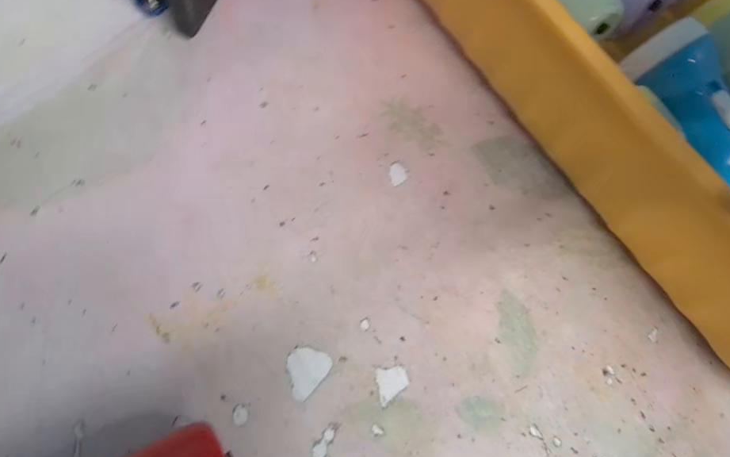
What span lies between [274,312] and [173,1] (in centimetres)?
14.5

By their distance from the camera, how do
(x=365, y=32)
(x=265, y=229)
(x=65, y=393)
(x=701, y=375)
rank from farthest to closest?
(x=365, y=32)
(x=701, y=375)
(x=265, y=229)
(x=65, y=393)

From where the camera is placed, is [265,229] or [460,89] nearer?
[265,229]

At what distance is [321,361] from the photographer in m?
0.221

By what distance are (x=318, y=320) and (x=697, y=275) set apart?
160 millimetres

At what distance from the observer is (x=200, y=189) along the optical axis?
9.32 inches

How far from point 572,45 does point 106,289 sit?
21.2cm

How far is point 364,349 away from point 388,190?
0.073 m

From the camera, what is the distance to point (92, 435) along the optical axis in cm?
19.2

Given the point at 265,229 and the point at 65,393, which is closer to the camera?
the point at 65,393

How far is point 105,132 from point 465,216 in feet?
0.571

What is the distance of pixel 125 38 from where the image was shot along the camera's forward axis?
0.846ft

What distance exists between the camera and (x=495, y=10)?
26.0 centimetres

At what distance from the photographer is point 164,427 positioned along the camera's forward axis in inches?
7.82

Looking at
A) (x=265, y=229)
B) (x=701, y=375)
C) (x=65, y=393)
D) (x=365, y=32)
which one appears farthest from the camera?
(x=365, y=32)

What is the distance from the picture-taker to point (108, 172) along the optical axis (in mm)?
230

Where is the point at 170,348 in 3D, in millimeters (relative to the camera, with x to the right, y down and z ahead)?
(-79, 46, 209)

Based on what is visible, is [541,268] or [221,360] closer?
[221,360]

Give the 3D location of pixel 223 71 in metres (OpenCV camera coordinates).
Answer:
(-0.073, -0.073, 0.263)

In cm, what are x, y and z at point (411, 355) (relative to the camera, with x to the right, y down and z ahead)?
(1.8, 5.1, 23.1)

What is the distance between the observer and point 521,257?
10.25 inches

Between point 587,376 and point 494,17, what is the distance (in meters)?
0.161

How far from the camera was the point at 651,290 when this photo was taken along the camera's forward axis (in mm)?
270
